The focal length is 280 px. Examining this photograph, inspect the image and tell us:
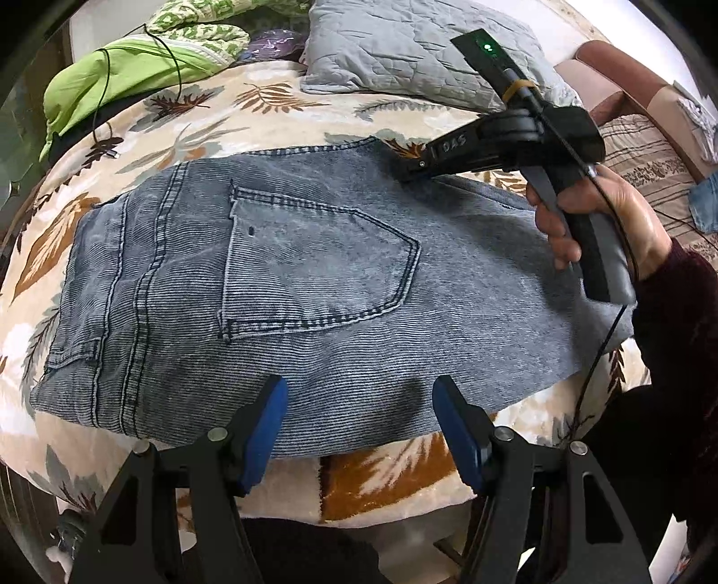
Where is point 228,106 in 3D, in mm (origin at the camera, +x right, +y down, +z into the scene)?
(-199, -312, 303)

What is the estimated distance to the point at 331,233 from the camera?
0.19 m

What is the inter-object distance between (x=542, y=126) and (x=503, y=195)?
172mm

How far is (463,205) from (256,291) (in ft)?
0.67

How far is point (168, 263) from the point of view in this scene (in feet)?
0.43

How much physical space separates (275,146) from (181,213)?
16.1 centimetres

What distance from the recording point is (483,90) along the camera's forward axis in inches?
14.56

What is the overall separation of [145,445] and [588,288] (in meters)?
0.26

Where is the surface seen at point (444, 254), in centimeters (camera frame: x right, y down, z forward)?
(6.5, -4.1, 19.5)

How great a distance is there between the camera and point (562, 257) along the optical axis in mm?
155

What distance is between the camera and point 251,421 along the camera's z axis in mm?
80

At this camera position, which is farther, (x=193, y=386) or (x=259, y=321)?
(x=259, y=321)

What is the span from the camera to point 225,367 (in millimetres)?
118

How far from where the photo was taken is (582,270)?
147 mm

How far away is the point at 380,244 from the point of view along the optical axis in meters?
0.19

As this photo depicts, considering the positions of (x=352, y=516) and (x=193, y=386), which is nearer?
(x=193, y=386)

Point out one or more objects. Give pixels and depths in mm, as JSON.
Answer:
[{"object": "pants", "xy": [314, 279], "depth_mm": 157}]

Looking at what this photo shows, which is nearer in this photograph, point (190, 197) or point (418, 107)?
point (190, 197)
